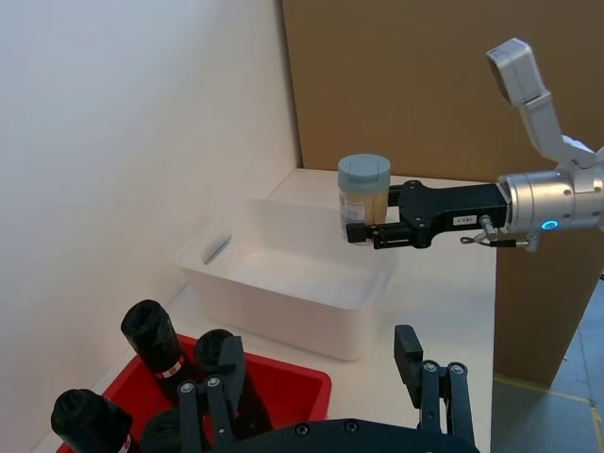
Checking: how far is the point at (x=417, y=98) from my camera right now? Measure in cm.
81.8 centimetres

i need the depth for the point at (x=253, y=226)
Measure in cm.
67.6 centimetres

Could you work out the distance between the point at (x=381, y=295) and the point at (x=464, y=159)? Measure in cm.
52.0 centimetres

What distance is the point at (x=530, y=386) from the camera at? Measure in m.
1.116 metres

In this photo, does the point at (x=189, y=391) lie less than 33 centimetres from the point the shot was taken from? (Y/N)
Y

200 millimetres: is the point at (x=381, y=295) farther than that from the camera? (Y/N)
Y

